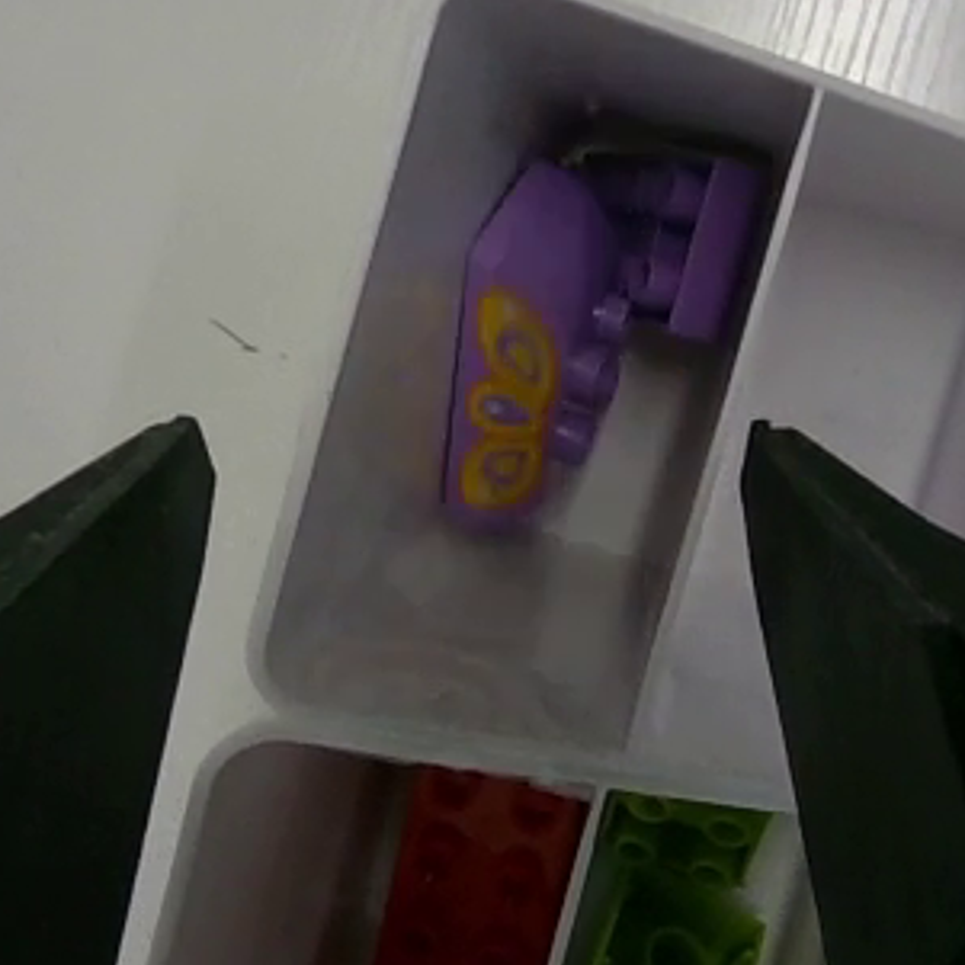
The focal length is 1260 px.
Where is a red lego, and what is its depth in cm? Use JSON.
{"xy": [485, 860], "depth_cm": 24.0}
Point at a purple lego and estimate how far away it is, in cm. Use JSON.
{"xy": [639, 235], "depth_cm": 22.9}
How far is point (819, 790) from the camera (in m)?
0.12
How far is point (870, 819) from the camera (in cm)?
10.0
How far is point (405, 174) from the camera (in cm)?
15.6
